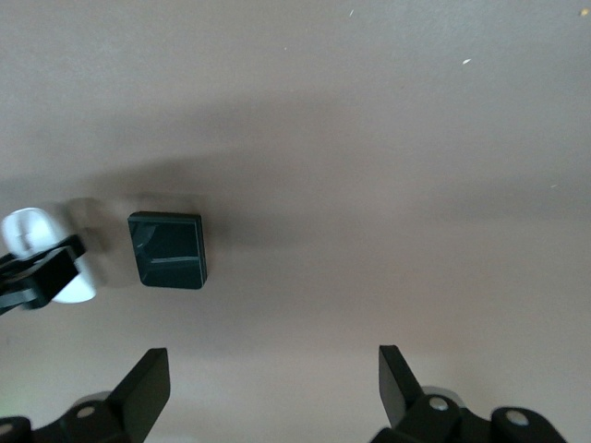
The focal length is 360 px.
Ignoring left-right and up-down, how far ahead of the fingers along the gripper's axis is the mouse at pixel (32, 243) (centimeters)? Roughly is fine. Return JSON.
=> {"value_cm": 20}
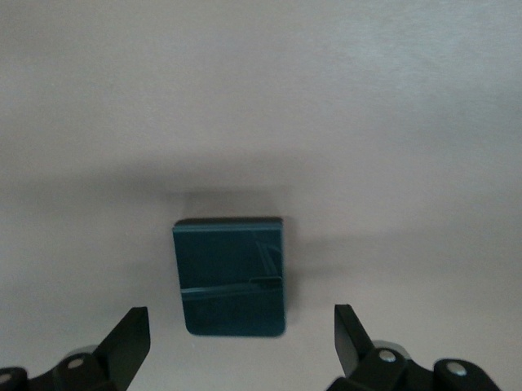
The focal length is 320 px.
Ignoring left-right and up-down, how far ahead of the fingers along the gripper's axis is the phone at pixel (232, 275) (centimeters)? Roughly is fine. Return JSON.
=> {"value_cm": 4}
